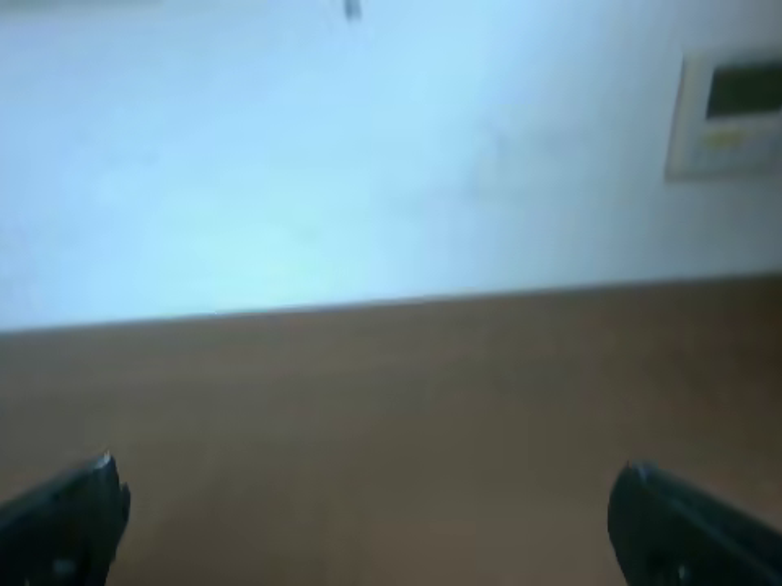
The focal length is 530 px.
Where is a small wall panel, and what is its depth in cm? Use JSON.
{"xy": [738, 101], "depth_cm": 56.7}
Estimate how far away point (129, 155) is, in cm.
60.0
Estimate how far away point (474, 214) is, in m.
0.629
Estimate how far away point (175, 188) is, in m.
0.617
